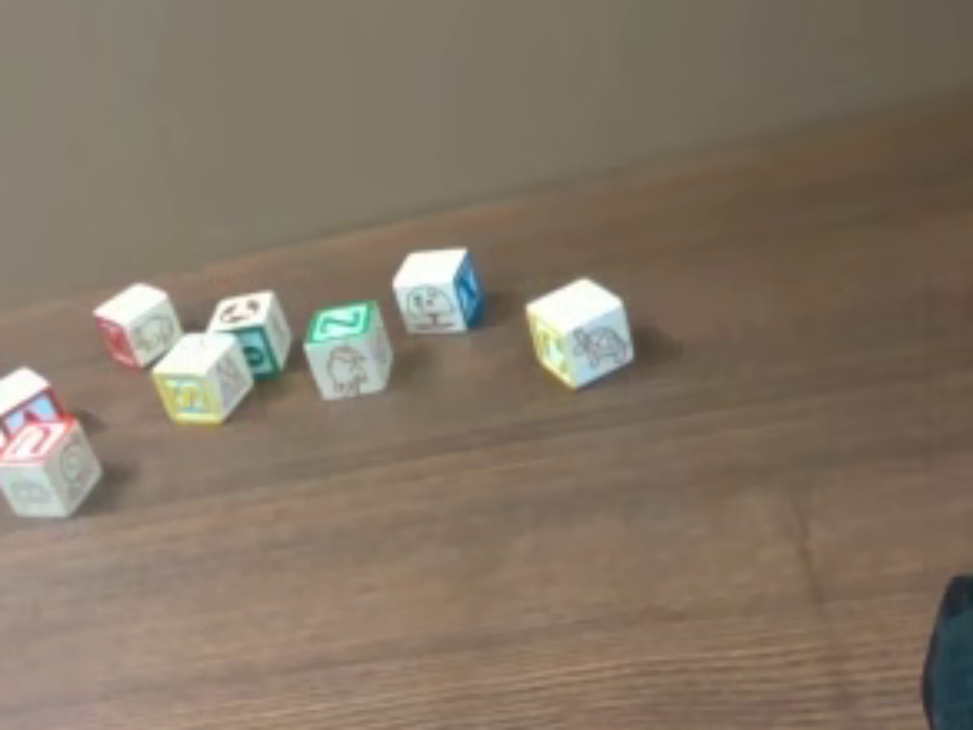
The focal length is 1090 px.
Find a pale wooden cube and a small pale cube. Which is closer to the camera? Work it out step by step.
Pale wooden cube: at (204, 381), depth ≈ 48.5 cm
Small pale cube: at (574, 318), depth ≈ 43.9 cm
Depths: 43.9 < 48.5
Answer: small pale cube
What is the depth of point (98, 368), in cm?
57.5
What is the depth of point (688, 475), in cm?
38.0
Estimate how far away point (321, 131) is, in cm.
62.5
